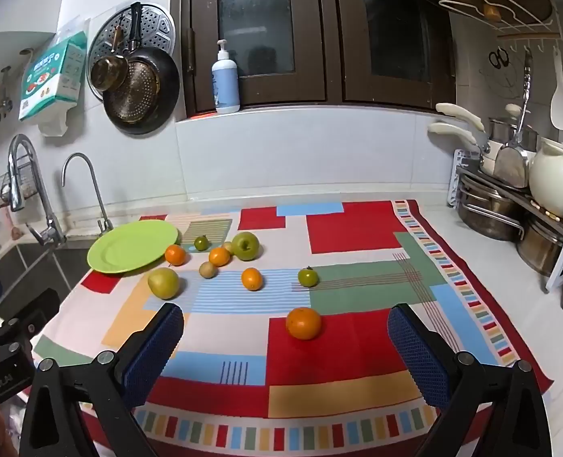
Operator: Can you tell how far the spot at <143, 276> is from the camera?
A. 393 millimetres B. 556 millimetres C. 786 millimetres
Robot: A.
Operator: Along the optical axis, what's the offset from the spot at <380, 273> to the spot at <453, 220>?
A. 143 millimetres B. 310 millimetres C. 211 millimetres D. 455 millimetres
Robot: A.
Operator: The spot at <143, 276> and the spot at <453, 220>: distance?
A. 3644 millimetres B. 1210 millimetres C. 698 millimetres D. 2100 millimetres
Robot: C.
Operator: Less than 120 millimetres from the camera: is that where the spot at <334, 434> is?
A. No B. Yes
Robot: A.
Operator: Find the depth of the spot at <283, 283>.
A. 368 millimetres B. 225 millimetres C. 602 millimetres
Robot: A.
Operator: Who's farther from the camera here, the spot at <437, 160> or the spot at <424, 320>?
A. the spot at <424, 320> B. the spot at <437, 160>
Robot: B.
